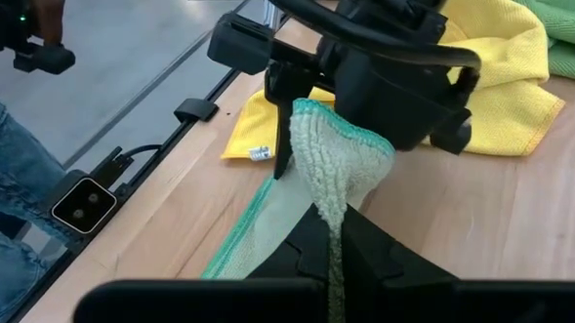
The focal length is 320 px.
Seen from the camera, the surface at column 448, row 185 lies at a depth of 9.5 in.
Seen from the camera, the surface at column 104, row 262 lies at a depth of 11.4 in.
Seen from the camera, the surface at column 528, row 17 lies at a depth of 9.9 in.
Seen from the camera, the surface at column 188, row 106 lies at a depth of 15.6 in.
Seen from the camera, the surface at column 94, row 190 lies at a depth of 11.9 in.
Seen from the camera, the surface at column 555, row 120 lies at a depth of 9.9 in.
